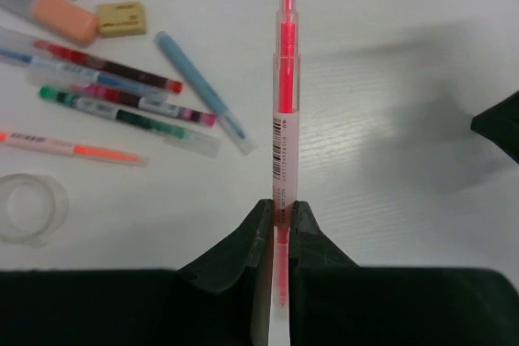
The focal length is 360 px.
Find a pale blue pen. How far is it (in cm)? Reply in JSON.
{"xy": [202, 90], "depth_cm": 28.2}
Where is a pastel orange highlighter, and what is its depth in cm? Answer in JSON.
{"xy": [45, 10], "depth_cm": 26.1}
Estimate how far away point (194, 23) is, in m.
0.289
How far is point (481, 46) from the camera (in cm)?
32.2
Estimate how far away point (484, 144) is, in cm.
31.8
